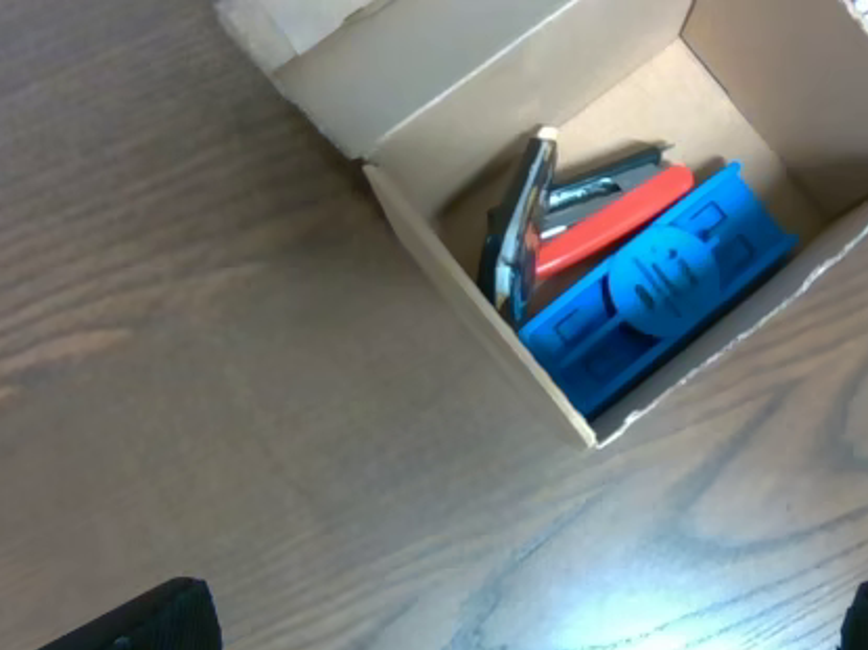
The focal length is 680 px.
Operator: Which lateral direction should the end effector move to line up with the blue block at pixel column 613, row 327?
Robot: Right.
Operator: Answer right or left: where is the blue block at pixel column 613, row 327 relative to the box at pixel column 762, row 82 in the photo?
Robot: Left.
Operator: In the direction the gripper is pointing, would moving 20 cm take the fingertips beyond the box at pixel column 762, row 82?
Robot: No.
Operator: Lateral alignment with the red pen at pixel column 647, row 201: which direction should the gripper move?
Robot: Right.
Operator: In the wrist camera image, which vertical direction is the blue block at pixel column 613, row 327 from the red pen at pixel column 647, row 201? Reply with down or up.
Robot: Down.
